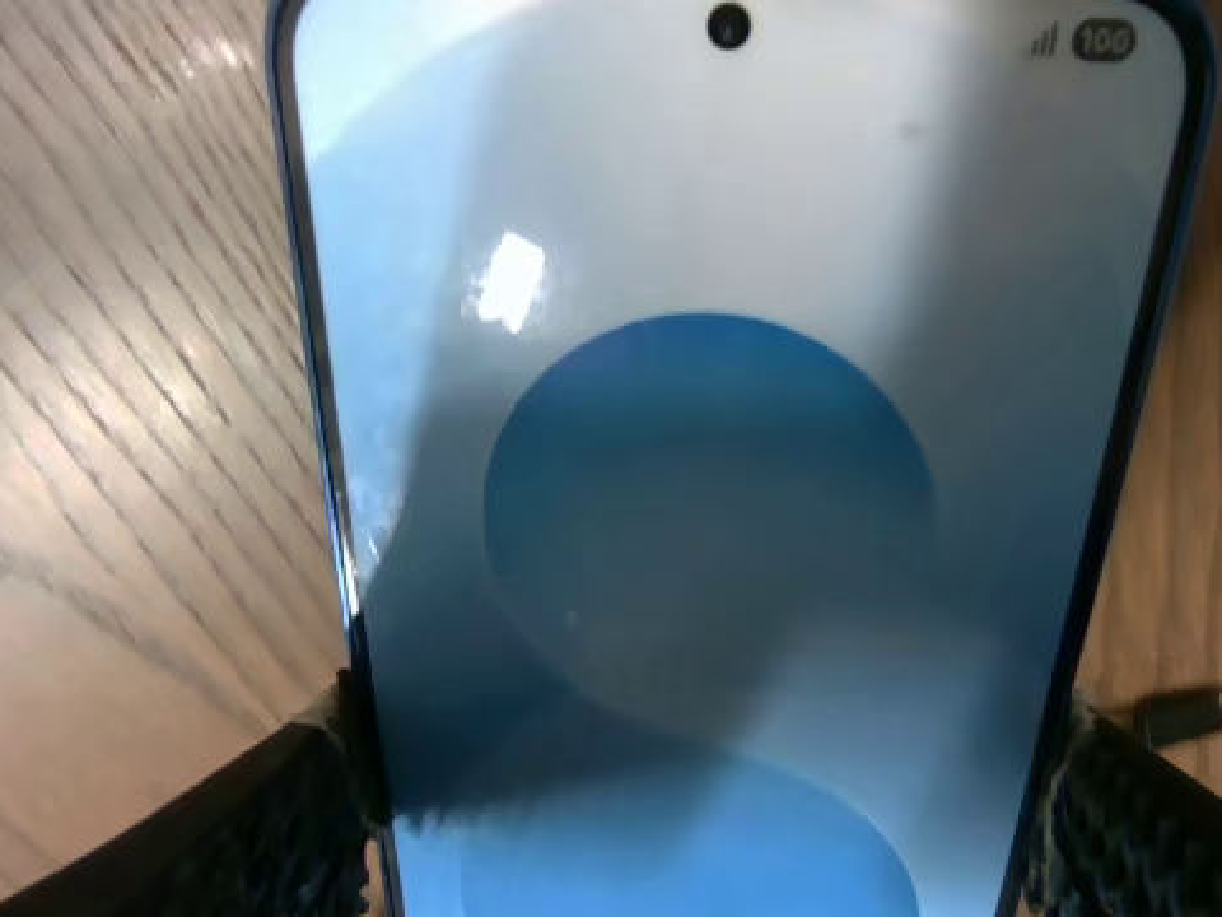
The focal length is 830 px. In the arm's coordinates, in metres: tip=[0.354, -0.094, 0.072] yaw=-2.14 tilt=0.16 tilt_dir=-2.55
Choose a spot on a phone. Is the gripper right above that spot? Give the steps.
Phone: at (737, 253)
Going straight down, the gripper lands at: (703, 751)
Gap right in the picture: about 0.002 m
Gap up in the picture: about 0.058 m
Picture right, in the arm's axes = (cos(yaw), sin(yaw)) = (cos(-2.14), sin(-2.14)) = (-0.539, -0.842)
Picture up, in the arm's axes = (-sin(yaw), cos(yaw)) = (0.842, -0.539)
Move = gap right * picture right + gap up * picture up = 0.002 * (-0.539, -0.842) + 0.058 * (0.842, -0.539) = (0.048, -0.033) m
Target = tip + move = (0.354, -0.094) + (0.048, -0.033) = (0.402, -0.127) m
Distance to move = sqrt(0.048^2 + (-0.033)^2) = 0.058 m
Lined up (within 0.02 m)? 0.058 >= 0.02, so no
